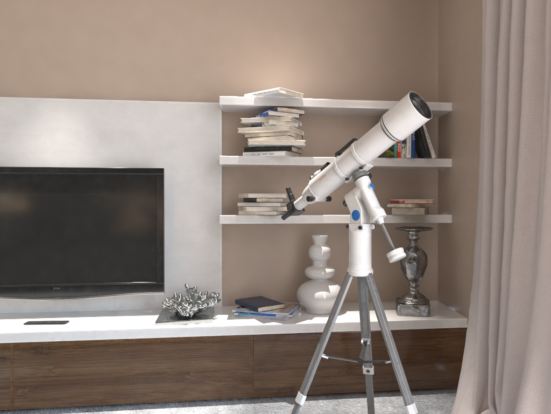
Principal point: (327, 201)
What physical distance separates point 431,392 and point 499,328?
0.96m

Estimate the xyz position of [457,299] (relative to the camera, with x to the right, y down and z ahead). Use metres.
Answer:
(0.74, 0.55, 2.68)

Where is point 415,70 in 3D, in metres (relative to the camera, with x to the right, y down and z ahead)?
(0.55, -0.83, 2.97)

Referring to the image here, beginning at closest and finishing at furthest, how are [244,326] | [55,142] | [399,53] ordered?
[244,326]
[55,142]
[399,53]

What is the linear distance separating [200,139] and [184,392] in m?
1.38

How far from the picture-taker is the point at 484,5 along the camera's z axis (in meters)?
2.12

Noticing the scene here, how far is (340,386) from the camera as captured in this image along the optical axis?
97.1 inches

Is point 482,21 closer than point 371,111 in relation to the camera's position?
Yes

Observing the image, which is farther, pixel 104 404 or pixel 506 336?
pixel 104 404

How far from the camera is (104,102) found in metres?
2.69

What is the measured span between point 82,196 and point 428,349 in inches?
80.0

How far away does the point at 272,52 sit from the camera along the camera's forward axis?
286 centimetres

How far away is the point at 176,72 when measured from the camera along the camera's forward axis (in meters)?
2.79

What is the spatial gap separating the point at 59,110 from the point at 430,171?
2.20 metres

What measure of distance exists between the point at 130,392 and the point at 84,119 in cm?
150

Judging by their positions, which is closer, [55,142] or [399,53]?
[55,142]

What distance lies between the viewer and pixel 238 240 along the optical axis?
2.84 m

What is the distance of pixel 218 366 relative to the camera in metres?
2.38

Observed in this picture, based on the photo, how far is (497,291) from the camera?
1.84 m

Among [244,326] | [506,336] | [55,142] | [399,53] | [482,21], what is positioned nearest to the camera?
[506,336]

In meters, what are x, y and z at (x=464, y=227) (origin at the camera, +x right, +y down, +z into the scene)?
(0.75, 0.14, 2.59)

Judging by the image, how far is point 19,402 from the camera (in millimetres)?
2268

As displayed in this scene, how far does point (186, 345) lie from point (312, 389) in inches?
26.7
